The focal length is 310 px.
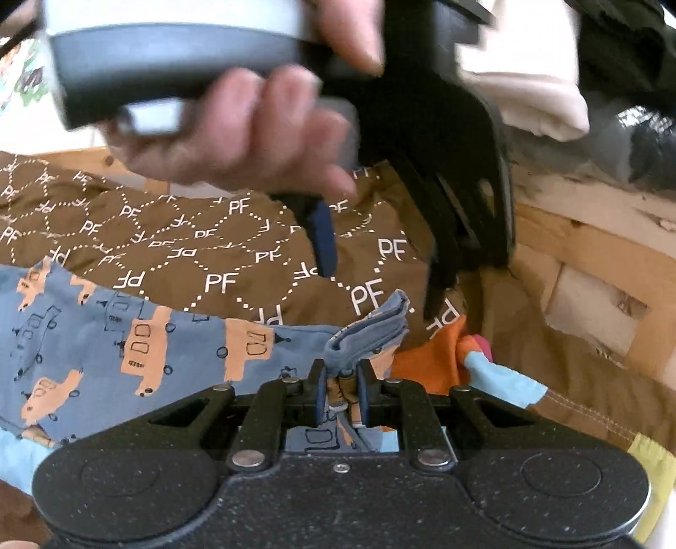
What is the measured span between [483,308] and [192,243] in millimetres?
342

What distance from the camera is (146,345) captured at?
225 millimetres

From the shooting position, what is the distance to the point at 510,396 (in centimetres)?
15.9

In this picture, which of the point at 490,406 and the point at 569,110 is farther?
the point at 569,110

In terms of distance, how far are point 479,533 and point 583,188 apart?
0.43 metres

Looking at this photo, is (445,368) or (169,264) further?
(169,264)

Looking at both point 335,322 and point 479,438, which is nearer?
point 479,438

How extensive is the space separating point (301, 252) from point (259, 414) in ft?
0.88

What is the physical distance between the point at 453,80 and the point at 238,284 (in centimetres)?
26.6

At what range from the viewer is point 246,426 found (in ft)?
0.22

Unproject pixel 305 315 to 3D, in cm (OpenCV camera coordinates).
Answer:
(-3.3, 2.1, 28.2)

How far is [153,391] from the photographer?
0.20 metres

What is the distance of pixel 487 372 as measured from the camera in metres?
0.18

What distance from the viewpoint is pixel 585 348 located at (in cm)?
18.4

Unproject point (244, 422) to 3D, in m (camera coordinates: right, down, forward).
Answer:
(-0.023, 0.031, 0.068)

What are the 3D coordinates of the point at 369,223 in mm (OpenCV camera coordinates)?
(31, -79, 358)

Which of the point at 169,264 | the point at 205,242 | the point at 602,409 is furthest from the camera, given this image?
the point at 205,242

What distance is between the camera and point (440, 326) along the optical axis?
0.25 m

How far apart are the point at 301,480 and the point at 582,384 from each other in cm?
19.1

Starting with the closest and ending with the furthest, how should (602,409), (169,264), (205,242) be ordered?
(602,409) < (169,264) < (205,242)

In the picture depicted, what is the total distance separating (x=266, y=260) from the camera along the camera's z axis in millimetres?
343

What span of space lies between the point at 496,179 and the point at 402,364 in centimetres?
16.6

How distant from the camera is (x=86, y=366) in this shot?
7.65 inches
